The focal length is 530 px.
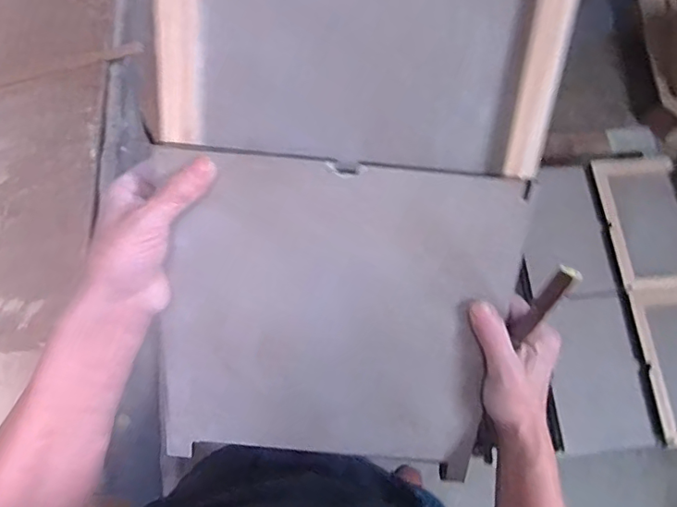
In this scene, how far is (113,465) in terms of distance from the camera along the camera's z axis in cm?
77.2

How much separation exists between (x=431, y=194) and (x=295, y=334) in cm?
15.9

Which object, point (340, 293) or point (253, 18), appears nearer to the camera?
point (253, 18)

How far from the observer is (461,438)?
477mm

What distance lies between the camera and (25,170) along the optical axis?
2.591 ft

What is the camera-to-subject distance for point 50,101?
32.22 inches

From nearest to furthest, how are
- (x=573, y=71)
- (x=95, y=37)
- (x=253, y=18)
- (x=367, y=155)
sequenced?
(x=253, y=18) < (x=367, y=155) < (x=95, y=37) < (x=573, y=71)

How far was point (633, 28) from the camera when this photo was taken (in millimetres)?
1713

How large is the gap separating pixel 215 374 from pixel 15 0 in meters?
0.800

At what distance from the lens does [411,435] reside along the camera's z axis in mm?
477

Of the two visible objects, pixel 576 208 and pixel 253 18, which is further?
pixel 576 208

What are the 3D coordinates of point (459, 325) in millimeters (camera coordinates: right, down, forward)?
(100, 60, 433)

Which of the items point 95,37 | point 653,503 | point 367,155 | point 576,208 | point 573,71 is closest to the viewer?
point 367,155

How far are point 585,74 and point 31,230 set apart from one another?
1663 millimetres

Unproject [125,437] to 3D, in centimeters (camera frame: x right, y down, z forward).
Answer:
(-32.1, 27.7, 78.9)

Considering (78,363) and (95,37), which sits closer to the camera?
(78,363)

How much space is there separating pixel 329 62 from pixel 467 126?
11.3 cm

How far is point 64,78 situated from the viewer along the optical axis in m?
0.830

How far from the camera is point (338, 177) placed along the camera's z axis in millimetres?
379

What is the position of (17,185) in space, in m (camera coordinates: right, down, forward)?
(-0.473, -0.100, 0.781)

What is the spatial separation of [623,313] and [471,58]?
0.779m

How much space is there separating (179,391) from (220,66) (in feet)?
0.850

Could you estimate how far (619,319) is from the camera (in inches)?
38.64
